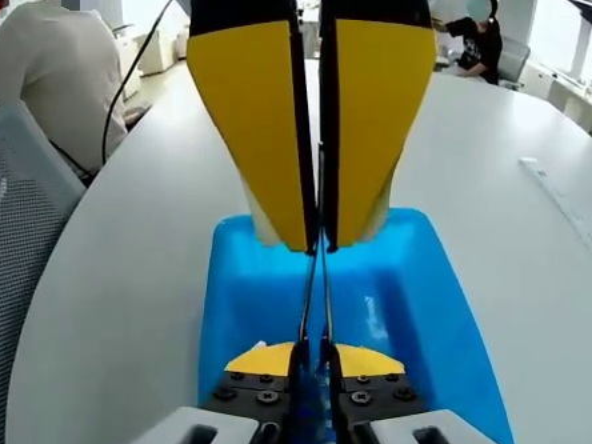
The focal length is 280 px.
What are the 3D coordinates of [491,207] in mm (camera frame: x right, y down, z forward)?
(198, -15, 237)

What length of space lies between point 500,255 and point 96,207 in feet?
1.276

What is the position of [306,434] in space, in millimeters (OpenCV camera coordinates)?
(3, 107, 113)

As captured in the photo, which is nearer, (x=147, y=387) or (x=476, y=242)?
(x=147, y=387)

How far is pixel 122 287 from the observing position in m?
0.178

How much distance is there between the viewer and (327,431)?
11.4 centimetres

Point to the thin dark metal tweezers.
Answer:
[328,300]

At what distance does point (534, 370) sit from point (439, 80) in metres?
0.660

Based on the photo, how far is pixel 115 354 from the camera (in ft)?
0.464

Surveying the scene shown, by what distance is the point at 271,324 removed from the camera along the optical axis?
0.162 metres

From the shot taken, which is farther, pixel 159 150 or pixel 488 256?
pixel 159 150

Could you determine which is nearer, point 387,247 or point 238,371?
point 238,371

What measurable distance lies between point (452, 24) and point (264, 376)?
7.498 ft

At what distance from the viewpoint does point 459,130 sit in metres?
0.360

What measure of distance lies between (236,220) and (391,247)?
9.5 centimetres

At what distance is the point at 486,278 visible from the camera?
0.590 ft

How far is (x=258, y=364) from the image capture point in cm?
8.7

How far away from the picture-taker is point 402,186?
25.8cm

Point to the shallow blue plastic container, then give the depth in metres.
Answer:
(423, 294), 0.147 metres
